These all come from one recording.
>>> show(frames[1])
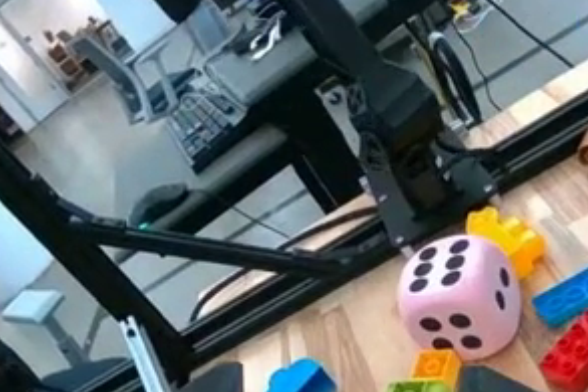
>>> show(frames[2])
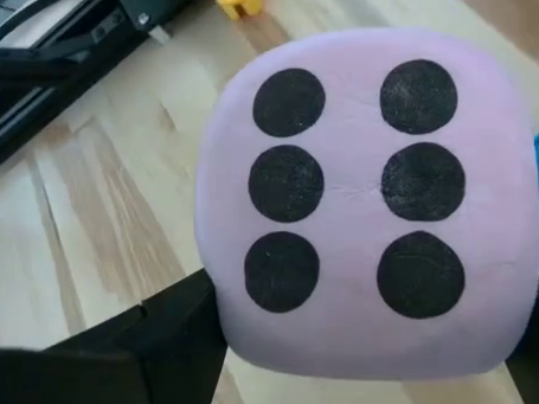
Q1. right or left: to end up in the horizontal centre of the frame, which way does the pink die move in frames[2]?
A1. left

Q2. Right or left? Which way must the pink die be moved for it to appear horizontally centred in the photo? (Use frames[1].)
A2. left

